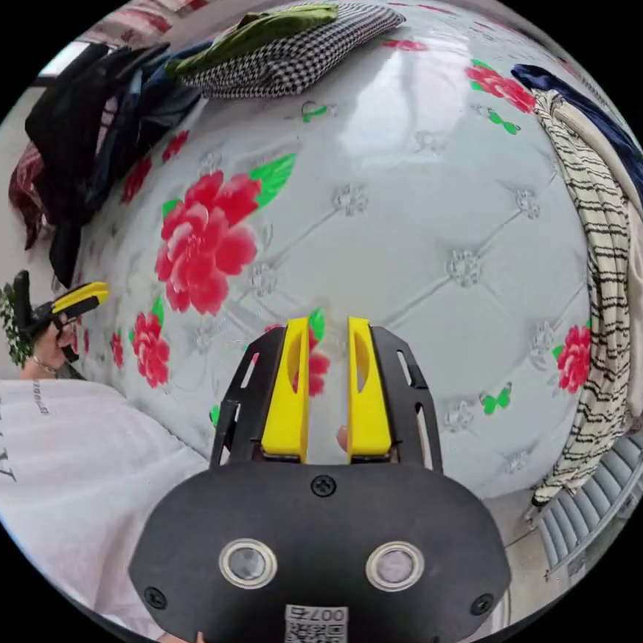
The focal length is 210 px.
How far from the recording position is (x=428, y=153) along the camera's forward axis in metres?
0.21

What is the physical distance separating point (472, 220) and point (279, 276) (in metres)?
0.26

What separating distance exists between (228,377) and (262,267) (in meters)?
0.18

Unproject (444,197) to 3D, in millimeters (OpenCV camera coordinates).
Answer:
(155, -156, 208)

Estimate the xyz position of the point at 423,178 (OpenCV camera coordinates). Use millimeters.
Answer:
(132, -183, 212)

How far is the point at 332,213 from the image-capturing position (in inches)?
9.65

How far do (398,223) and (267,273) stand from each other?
0.18 metres

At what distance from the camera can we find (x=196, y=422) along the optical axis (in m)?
0.33

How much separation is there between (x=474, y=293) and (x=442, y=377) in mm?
109

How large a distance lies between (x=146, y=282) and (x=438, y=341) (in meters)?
0.56

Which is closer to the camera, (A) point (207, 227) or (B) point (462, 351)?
(B) point (462, 351)

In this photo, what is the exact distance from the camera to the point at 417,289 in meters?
0.23

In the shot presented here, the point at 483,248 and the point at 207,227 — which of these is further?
the point at 207,227

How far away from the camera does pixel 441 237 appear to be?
21.5 centimetres

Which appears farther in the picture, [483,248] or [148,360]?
[148,360]

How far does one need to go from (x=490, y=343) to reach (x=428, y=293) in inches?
4.16

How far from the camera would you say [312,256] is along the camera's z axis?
255 mm

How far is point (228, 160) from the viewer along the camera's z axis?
28.8cm

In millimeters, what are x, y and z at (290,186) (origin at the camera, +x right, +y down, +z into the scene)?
(-42, -192, 258)

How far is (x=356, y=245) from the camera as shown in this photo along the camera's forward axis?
0.24 metres

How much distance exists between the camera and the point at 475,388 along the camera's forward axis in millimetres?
214
